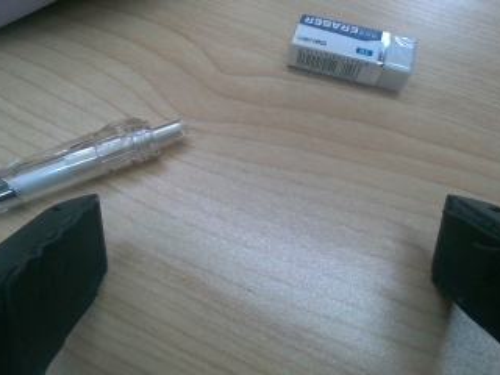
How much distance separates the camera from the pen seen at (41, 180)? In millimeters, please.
101 mm.
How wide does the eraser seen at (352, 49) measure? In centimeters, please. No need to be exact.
2 cm.
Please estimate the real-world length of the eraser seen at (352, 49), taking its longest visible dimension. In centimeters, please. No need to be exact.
4 cm.
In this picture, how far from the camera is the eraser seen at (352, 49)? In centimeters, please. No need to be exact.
12 cm.
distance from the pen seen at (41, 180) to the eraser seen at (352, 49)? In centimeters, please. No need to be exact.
11 cm.
